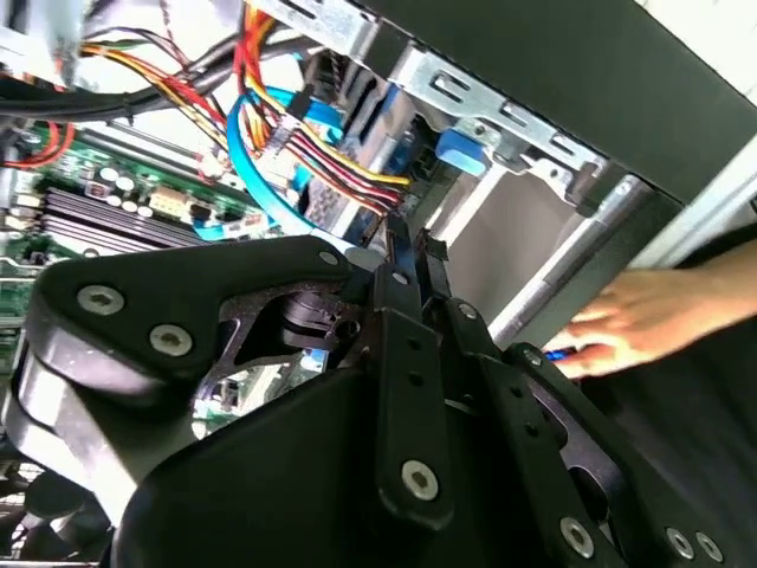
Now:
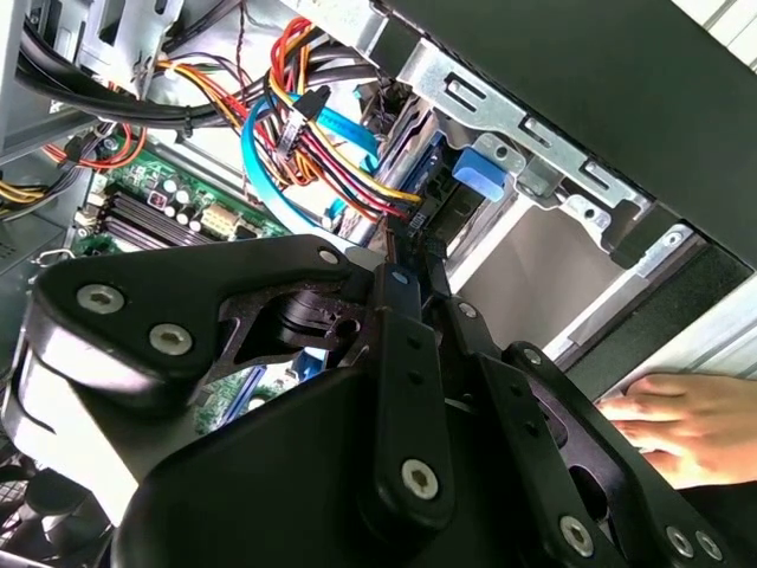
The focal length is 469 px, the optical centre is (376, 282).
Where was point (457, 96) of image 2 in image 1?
[444, 90]
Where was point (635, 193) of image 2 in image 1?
[595, 155]
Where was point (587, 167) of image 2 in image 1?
[555, 138]
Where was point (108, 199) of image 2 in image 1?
[43, 198]
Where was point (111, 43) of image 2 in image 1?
[24, 31]
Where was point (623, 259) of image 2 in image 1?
[585, 210]
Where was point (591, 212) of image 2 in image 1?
[555, 172]
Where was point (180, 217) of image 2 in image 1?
[126, 204]
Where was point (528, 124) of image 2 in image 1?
[507, 109]
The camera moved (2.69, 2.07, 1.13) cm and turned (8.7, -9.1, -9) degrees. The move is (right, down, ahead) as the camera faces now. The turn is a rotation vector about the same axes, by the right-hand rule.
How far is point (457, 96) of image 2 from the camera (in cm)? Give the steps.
Match in image 1: (444, 90)
Lens distortion: small
With the camera's turn undone = (444, 90) rotated by (-8.7, 9.1, 9) degrees = (541, 181)
Parallax in y = 181 − 96 = 85 px
Pixels from centre = 181 − 282 = -101 px
Depth = (focal length × move down − pixels from centre × move ahead) ÷ parallax = (469 × 2.07 − (-101) × 1.13) ÷ 85 = (970.83 − (-114.13)) ÷ 85 = 1084.96 ÷ 85 = 12.8 cm
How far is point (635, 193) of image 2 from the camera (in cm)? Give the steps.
Match in image 1: (595, 155)
Lens distortion: small
With the camera's turn undone = (595, 155) rotated by (-8.7, 9.1, 9) degrees = (700, 264)
Parallax in y = 264 − 193 = 71 px
Pixels from centre = 264 − 282 = -18 px
Depth = (focal length × move down − pixels from centre × move ahead) ÷ parallax = (469 × 2.07 − (-18) × 1.13) ÷ 71 = (970.83 − (-20.34)) ÷ 71 = 991.17 ÷ 71 = 14.0 cm
